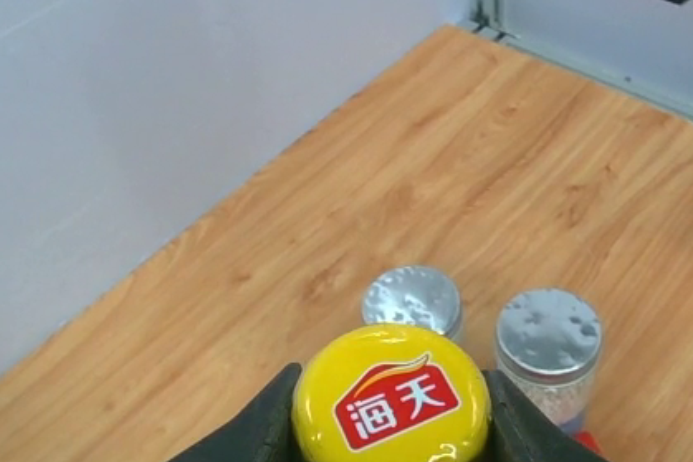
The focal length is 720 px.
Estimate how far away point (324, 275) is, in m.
0.62
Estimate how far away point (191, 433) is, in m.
0.54
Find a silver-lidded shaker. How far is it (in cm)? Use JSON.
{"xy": [549, 327], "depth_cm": 38.8}
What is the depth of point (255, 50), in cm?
63.2
